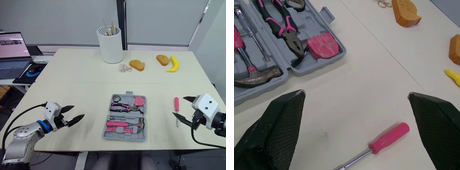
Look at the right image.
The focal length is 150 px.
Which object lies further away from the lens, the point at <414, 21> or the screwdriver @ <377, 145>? point at <414, 21>
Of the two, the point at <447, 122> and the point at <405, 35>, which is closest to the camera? point at <447, 122>
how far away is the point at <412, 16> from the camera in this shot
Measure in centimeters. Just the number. 46.1
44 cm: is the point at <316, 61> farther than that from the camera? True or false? False
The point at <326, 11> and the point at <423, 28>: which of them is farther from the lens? point at <423, 28>
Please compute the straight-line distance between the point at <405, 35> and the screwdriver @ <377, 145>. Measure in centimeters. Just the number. 33.4
